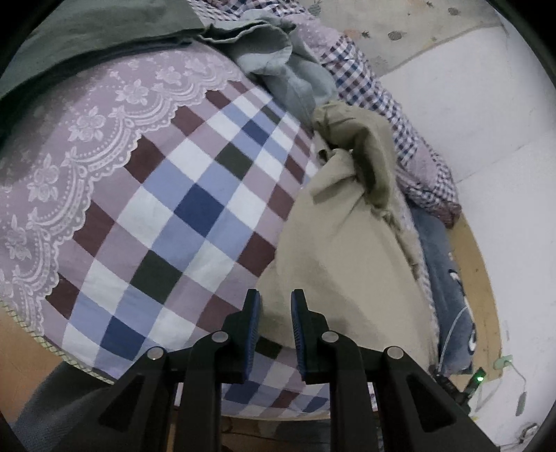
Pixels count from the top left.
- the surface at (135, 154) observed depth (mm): 98
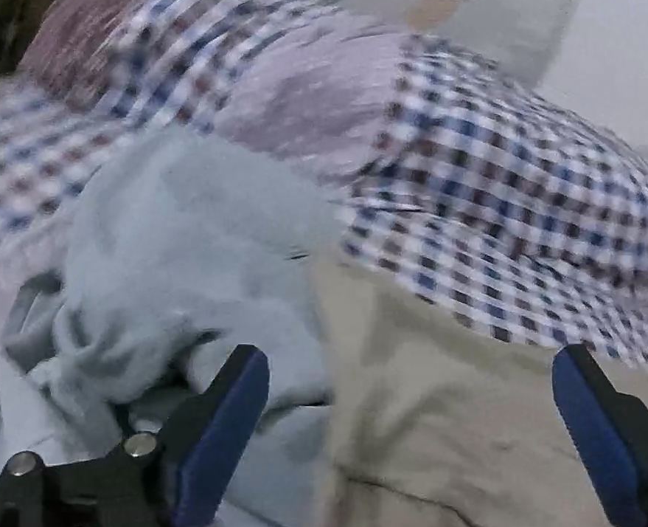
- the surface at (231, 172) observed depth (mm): 394
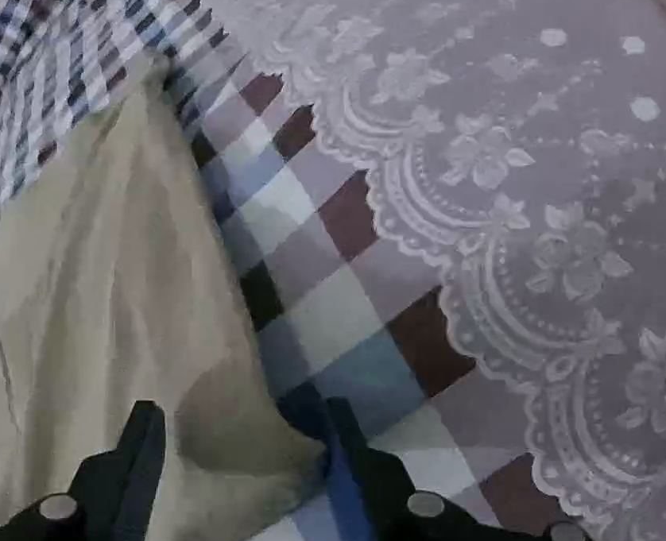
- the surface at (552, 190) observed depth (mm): 128
